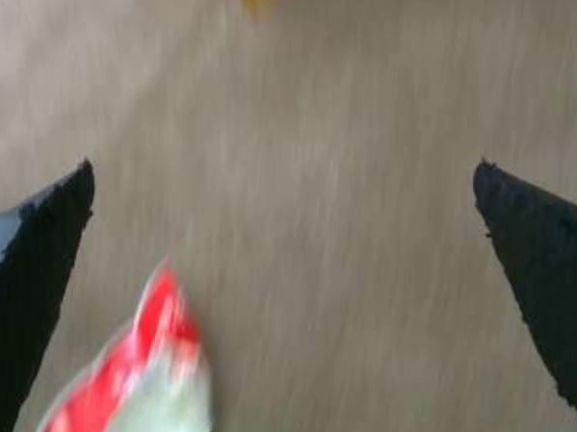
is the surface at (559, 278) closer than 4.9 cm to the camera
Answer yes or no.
no
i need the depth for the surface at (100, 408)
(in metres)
0.297 m
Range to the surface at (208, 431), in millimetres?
323 mm
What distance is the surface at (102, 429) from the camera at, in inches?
11.5 in
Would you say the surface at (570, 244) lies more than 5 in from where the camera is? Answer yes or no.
no
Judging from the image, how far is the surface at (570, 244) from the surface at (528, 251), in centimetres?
1.2 cm
